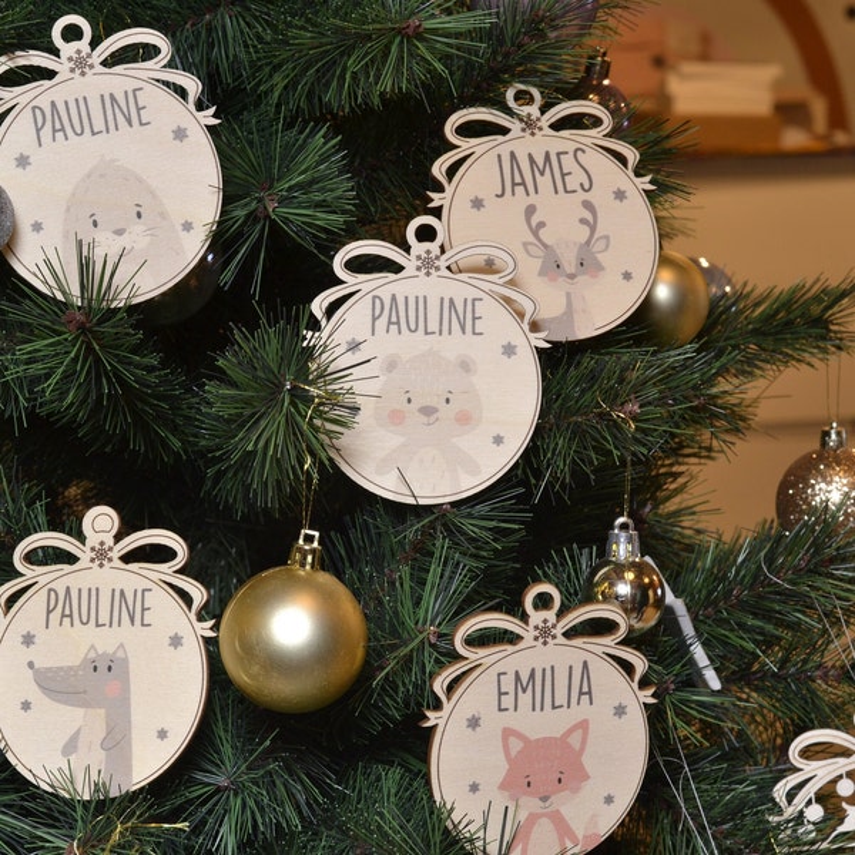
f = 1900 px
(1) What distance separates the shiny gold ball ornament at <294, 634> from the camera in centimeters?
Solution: Looks like 67.3 centimetres.
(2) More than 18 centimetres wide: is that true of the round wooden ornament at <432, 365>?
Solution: No.
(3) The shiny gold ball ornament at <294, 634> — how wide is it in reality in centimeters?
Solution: 5.3 centimetres wide.
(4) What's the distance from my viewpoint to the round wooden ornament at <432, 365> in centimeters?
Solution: Estimated at 71.3 centimetres.
